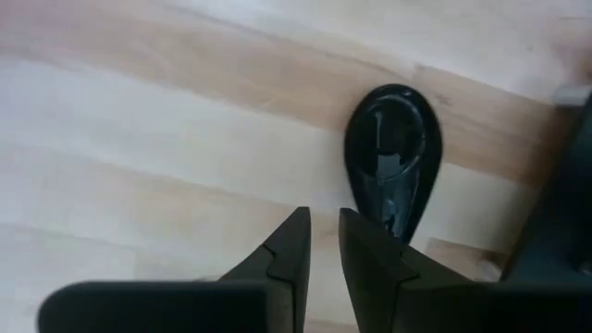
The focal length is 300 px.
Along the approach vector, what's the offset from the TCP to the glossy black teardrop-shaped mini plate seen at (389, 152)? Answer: 4.4 cm
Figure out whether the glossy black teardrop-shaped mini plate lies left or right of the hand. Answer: right
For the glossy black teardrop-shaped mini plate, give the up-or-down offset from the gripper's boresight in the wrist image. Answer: 1.1 cm up
